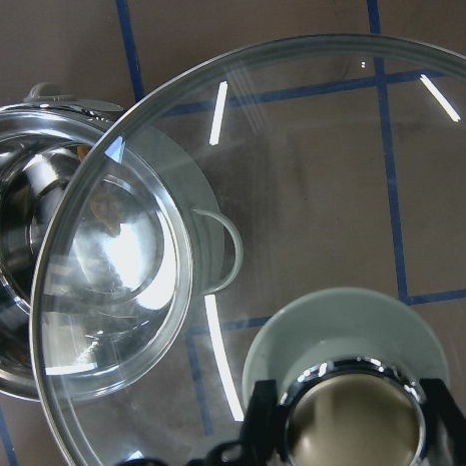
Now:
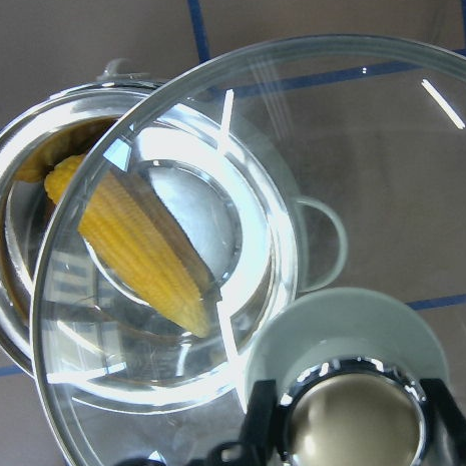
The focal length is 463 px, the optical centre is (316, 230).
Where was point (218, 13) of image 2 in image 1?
[149, 41]
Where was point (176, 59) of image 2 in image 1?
[111, 82]
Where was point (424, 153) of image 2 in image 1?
[338, 170]
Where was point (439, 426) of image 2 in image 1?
on the gripper
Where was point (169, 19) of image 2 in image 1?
[104, 46]
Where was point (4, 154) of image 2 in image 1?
out of view
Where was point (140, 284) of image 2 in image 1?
hidden
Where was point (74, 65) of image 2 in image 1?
[17, 86]
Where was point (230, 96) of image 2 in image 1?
hidden
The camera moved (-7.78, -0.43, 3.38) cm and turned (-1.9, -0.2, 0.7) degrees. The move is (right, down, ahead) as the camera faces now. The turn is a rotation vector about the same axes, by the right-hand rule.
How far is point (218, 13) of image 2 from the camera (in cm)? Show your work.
Match in image 1: (149, 41)
Lens distortion: small
Without the rotation = (149, 41) rotated by (1.9, 0.2, -0.7) degrees = (146, 25)
Parallax in x = 146 - 218 = -72 px
Pixels from centre = 146 - 316 = -170 px
Depth = (focal length * move right - pixels from centre * move ahead) / parallax = (463 * (-7.78) - (-170) * 3.38) / (-72) = (-3602.14 - (-574.6)) / (-72) = -3027.54 / (-72) = 42.0 cm
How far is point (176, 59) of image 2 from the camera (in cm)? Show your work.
Match in image 1: (111, 82)
Lens distortion: small
Without the rotation = (111, 82) rotated by (1.9, 0.2, -0.7) degrees = (109, 68)
Parallax in x = 109 - 176 = -67 px
Pixels from centre = 109 - 316 = -207 px
Depth = (focal length * move right - pixels from centre * move ahead) / parallax = (463 * (-7.78) - (-207) * 3.38) / (-67) = (-3602.14 - (-699.66)) / (-67) = -2902.48 / (-67) = 43.3 cm
